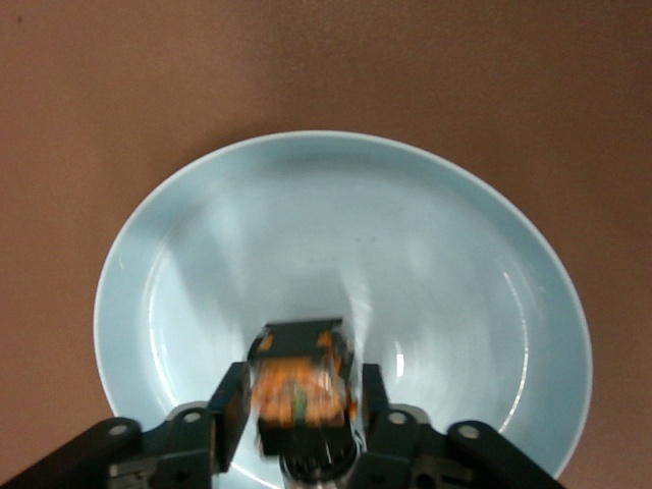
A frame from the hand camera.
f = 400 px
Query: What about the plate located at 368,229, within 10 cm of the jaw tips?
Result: yep
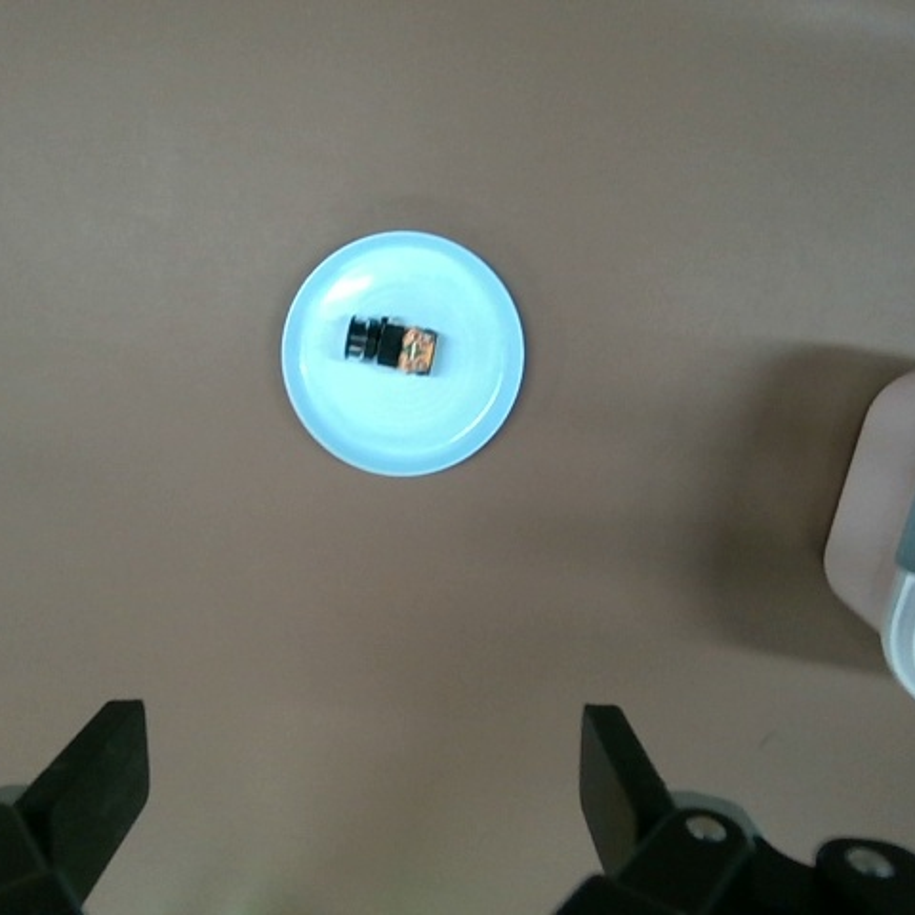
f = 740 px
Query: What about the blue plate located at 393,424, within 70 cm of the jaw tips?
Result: yep
